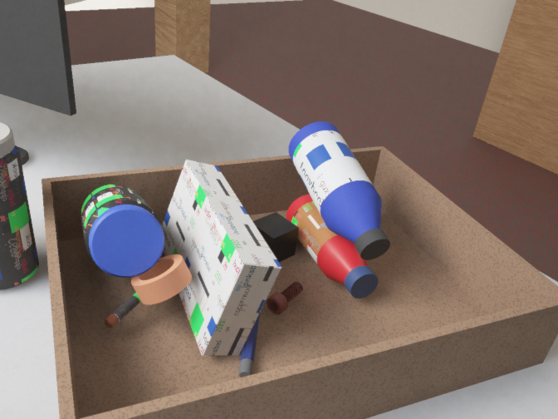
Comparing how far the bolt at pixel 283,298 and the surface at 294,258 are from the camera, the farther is the surface at 294,258.
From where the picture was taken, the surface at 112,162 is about 718 mm away.
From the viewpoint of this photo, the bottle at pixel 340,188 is 498 mm away.
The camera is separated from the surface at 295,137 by 558 mm.
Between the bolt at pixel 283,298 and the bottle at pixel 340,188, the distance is 116 mm.
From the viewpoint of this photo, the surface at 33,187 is 645 mm away.
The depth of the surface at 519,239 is 2104 mm.
